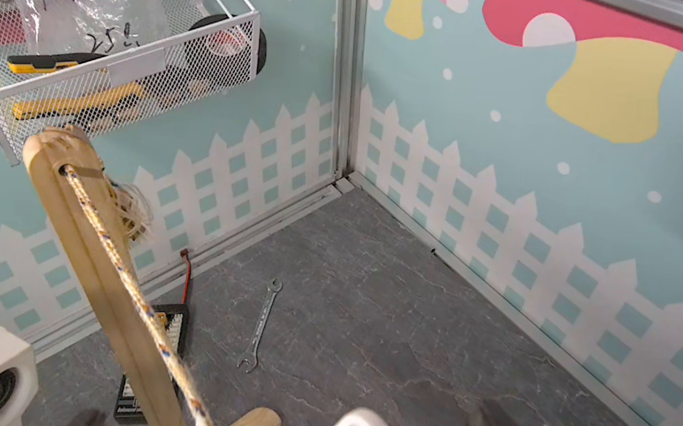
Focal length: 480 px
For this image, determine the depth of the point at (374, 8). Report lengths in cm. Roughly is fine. 70 centimetres.
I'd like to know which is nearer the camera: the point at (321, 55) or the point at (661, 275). The point at (661, 275).
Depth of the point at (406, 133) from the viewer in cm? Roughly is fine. 76 centimetres.
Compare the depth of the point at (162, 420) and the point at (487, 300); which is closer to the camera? The point at (162, 420).
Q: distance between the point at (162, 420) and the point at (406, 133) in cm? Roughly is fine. 52 centimetres.
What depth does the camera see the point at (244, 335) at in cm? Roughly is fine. 64 centimetres.
